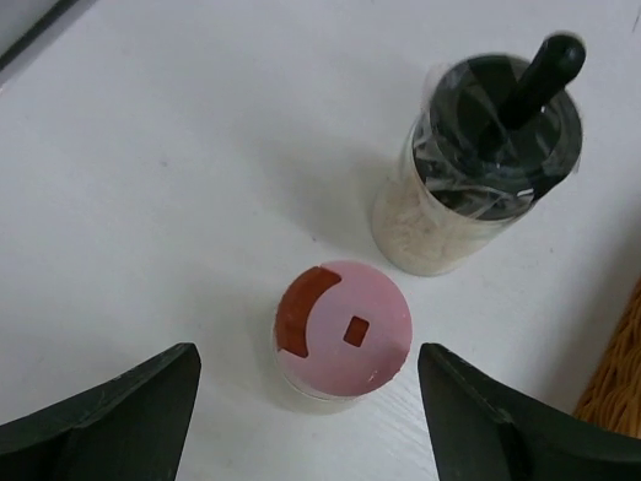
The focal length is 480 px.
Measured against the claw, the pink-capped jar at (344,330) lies right.
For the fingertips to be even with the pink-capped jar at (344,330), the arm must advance 1 centimetre.
